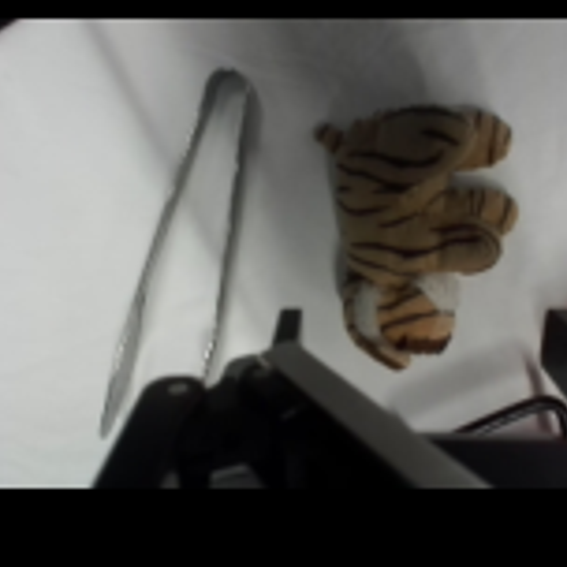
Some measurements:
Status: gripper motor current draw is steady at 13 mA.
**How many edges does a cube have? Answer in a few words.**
Twelve edges

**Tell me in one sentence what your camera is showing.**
A pair of metal tongs and a striped plush tiger lie on a white surface, with part of a dark gripper at the bottom of the view.

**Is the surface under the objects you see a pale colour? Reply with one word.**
Yes

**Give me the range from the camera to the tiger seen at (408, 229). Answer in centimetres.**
19.8 centimetres

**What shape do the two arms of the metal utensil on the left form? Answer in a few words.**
A narrow, upside-down V

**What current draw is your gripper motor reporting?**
The gripper motor is drawing 13 mA.

